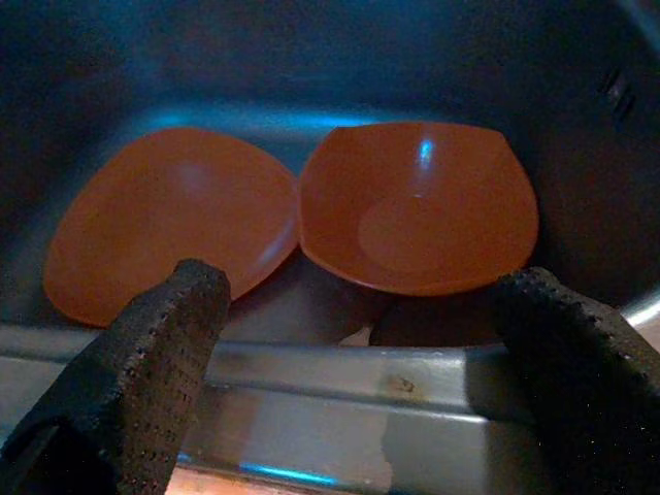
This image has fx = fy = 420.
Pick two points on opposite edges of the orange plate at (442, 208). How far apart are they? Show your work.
Real size ≈ 17.8 cm
Edges: (299, 208), (536, 208)
Size in pixels = 536 - 299 = 237 px
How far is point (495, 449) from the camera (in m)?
0.083
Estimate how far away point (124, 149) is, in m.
0.423
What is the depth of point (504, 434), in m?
0.085
